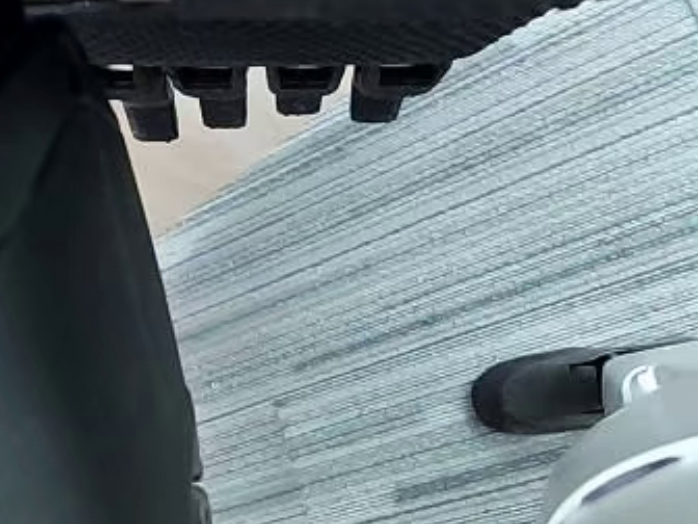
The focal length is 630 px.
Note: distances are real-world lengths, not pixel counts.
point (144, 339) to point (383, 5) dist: 4.5 cm
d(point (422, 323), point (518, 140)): 19.7 cm
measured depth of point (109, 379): 6.4 cm
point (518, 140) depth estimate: 62.3 cm
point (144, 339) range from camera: 7.2 cm
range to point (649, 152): 58.6 cm
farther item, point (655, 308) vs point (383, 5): point (655, 308)
